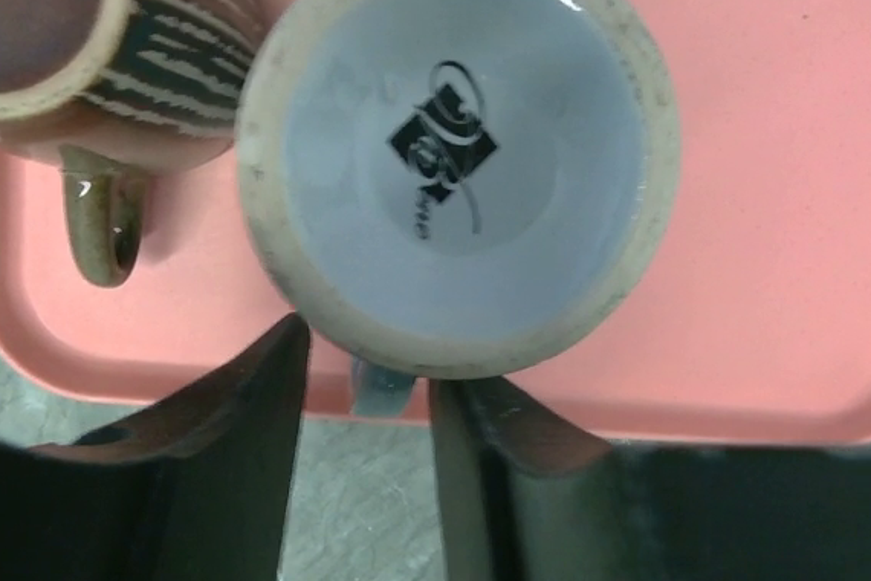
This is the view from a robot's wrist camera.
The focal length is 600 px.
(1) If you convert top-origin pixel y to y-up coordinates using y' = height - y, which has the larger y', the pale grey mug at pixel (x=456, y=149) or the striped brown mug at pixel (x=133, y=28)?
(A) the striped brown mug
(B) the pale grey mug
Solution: A
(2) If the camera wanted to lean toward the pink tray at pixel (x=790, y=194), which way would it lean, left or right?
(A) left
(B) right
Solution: B
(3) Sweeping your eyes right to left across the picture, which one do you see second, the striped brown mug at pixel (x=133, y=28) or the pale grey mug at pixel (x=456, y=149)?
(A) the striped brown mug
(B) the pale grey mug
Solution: A
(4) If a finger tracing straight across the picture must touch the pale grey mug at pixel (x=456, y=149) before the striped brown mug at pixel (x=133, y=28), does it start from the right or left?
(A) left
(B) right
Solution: B
